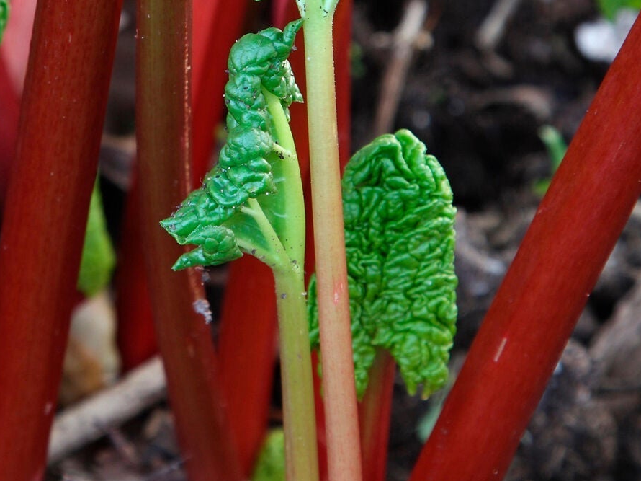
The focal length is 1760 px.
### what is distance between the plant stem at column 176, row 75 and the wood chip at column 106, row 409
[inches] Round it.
Around 6 inches

